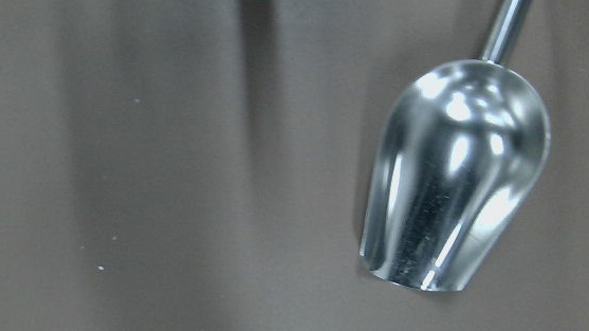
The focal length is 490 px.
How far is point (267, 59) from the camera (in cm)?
33.1
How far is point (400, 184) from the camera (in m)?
0.313
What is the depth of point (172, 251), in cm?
34.2
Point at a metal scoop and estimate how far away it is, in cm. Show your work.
Pixel: (461, 158)
Endpoints: (404, 93), (535, 180)
Size in the image = √((535 − 404)² + (180 − 93)²) = 157 px
True size ≈ 9.8 cm
Distance from the camera = focal length × true size / size in the image = 490 × 9.8 / 157 = 30.6 cm
